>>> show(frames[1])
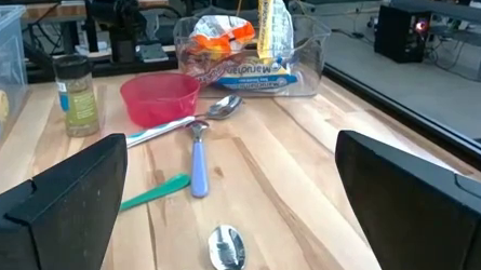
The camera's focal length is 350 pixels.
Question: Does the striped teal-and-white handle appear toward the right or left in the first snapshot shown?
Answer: Left.

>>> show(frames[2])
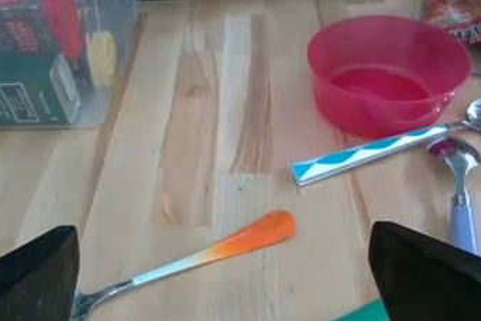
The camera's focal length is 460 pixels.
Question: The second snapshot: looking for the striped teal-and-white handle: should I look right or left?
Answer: Right.

